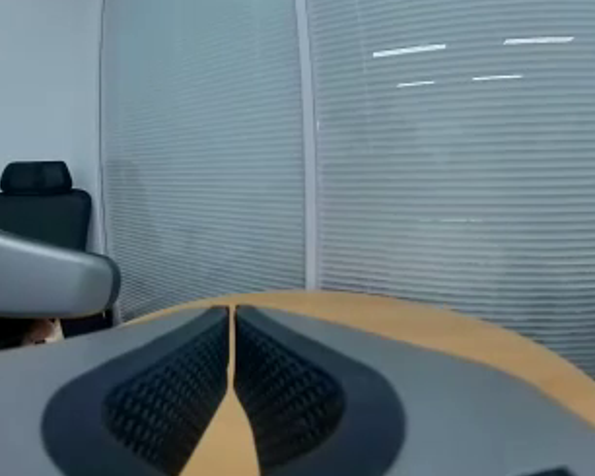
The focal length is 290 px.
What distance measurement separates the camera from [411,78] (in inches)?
27.53

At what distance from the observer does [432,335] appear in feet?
2.201

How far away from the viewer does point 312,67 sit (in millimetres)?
771

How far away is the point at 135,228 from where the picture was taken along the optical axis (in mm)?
1216

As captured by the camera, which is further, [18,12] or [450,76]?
[18,12]

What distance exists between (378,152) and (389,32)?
1.103 ft

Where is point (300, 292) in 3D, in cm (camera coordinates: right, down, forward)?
(1.0, 16.4, 91.4)

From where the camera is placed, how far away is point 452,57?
64.7 cm

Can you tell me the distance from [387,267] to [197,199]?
0.686 meters

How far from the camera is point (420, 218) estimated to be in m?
0.799

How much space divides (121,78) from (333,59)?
0.981 metres

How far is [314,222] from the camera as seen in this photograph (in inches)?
35.50

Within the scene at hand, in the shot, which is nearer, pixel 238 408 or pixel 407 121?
pixel 238 408

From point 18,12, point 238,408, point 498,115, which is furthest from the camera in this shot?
point 18,12

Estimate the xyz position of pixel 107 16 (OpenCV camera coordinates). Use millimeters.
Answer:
(-919, -1077, 972)

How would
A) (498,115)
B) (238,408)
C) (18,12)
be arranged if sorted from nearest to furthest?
(238,408), (498,115), (18,12)

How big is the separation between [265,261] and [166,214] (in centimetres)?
46.7

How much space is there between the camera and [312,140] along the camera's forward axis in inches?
32.81

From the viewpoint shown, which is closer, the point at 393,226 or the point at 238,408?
the point at 238,408

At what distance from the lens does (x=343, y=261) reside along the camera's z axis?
911 mm

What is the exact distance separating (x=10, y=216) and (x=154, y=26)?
3.648ft

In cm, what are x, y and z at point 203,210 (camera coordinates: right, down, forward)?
(-34.5, -9.3, 104.6)

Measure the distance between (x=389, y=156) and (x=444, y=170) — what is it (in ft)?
0.480
